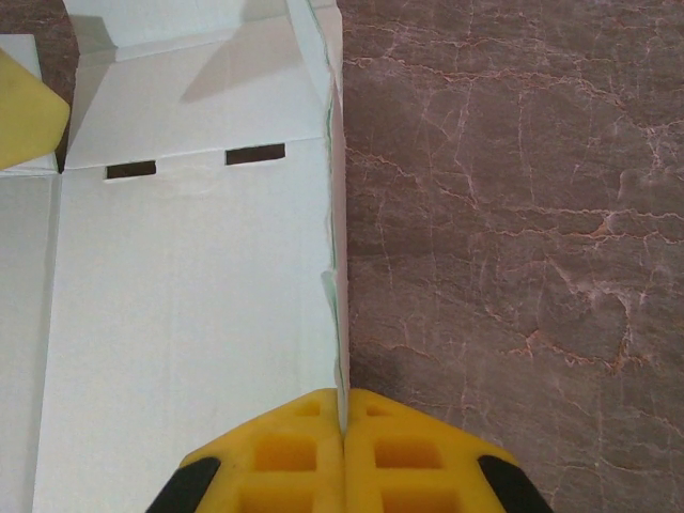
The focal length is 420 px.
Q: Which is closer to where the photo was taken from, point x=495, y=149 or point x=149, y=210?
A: point x=149, y=210
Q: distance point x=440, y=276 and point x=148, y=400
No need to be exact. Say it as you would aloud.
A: four inches
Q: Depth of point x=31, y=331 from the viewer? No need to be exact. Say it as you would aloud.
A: five inches
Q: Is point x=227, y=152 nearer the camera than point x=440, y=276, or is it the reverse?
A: point x=227, y=152
